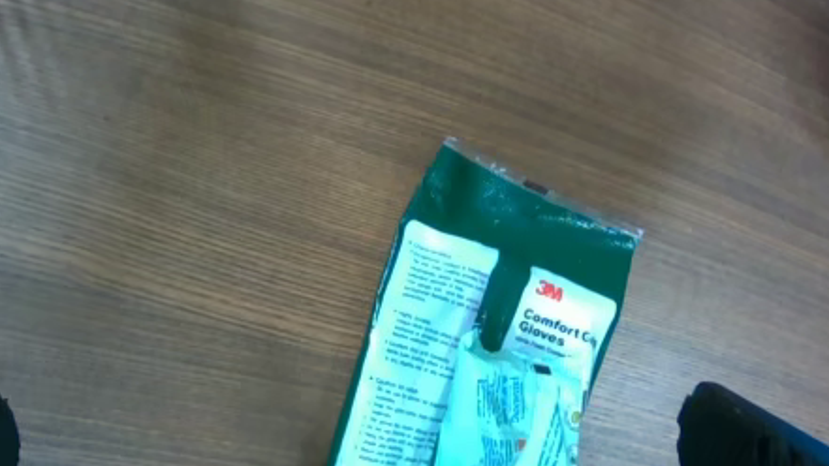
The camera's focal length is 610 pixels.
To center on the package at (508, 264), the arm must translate right.
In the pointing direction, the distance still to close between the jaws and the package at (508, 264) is 20.0 centimeters.
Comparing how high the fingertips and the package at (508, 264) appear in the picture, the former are lower.
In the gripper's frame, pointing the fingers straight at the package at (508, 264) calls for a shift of 7.5 centimeters right and 9.3 centimeters down.
